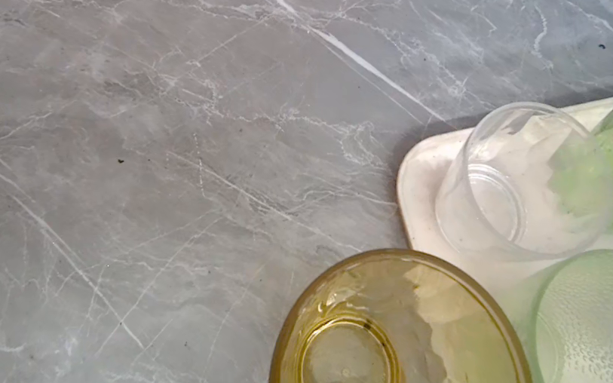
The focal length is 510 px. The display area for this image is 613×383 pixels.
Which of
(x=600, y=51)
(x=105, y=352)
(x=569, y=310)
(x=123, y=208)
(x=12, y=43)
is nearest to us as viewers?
(x=569, y=310)

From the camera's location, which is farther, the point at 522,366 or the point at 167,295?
the point at 167,295

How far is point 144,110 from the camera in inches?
13.02

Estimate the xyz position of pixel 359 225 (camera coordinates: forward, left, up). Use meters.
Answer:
(0.320, -0.032, -0.018)

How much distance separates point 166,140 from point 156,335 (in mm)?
111

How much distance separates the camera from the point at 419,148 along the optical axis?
12.55 inches

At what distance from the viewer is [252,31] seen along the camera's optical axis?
350mm

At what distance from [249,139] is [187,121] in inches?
1.67

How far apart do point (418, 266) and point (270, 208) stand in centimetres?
15.7

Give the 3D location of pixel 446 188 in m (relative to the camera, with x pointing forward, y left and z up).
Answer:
(0.277, -0.075, 0.003)

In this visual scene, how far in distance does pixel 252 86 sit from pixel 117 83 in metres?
0.090

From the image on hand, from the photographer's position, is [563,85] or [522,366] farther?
[563,85]

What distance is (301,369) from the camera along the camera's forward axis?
0.543ft

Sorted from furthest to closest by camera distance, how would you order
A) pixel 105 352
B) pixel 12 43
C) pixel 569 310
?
pixel 12 43
pixel 105 352
pixel 569 310

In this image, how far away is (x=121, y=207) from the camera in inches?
12.36

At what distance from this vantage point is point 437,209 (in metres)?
0.309

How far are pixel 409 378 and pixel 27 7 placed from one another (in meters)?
0.337

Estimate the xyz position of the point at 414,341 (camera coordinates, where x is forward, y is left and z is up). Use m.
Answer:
(0.176, -0.036, -0.046)

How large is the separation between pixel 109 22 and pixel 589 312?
32.5 centimetres

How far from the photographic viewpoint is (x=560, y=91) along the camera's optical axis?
0.353m

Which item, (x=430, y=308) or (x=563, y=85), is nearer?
(x=430, y=308)

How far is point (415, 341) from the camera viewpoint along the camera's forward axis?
0.177 m

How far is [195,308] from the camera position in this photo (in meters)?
0.302
